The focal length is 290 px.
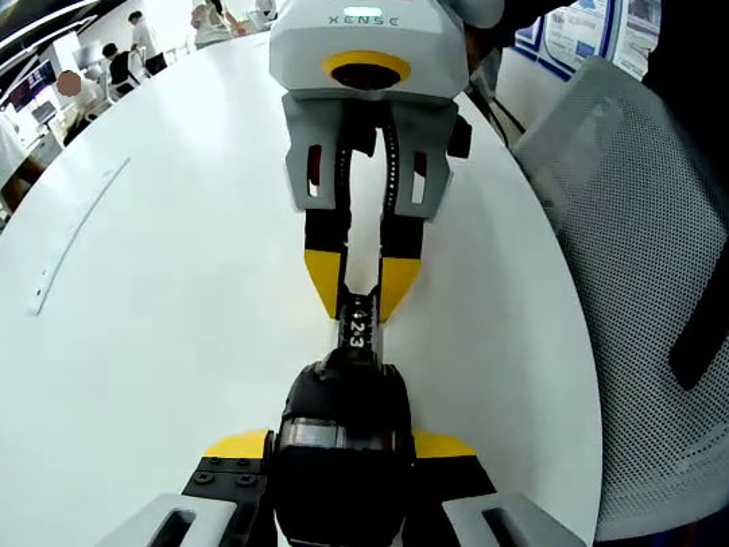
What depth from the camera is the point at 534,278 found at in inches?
8.09

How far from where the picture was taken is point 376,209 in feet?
0.793

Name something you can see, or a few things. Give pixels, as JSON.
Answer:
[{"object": "grey mesh chair", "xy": [638, 290]}]

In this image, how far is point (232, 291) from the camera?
7.73 inches

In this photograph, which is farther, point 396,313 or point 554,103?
point 554,103

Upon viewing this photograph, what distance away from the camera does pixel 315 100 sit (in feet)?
0.415

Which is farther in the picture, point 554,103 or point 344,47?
point 554,103

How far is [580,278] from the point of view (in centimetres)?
22.6

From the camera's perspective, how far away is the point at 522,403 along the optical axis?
0.152m

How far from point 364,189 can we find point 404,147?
13.0 centimetres

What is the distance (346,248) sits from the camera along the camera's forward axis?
0.163m

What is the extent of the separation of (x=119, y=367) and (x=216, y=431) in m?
0.109

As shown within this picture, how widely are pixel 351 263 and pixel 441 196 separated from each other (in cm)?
9.3

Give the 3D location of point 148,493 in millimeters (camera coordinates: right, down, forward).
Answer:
(-146, 146, 106)

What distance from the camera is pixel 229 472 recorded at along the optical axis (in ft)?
0.204

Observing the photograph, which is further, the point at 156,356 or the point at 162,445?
the point at 156,356

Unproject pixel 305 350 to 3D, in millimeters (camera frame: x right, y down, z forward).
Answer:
(-37, 49, 173)

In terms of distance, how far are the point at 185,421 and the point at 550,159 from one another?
16.79 inches
